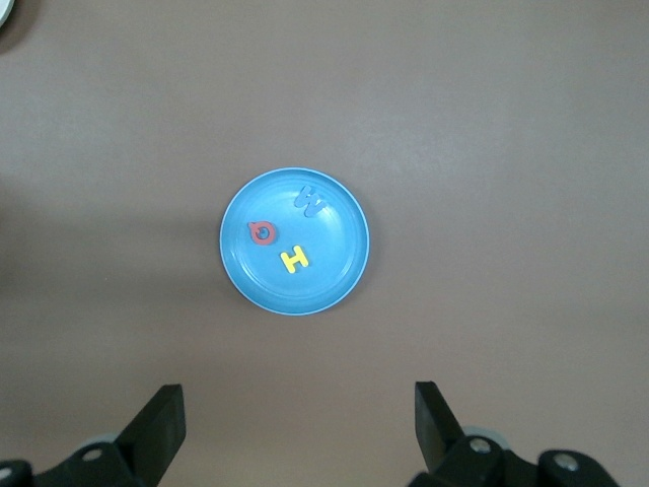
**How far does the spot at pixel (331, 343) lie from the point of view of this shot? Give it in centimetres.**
56.6

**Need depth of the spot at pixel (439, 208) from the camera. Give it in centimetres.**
53.6

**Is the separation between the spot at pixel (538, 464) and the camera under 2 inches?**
no

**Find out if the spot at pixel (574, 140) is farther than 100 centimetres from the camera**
no

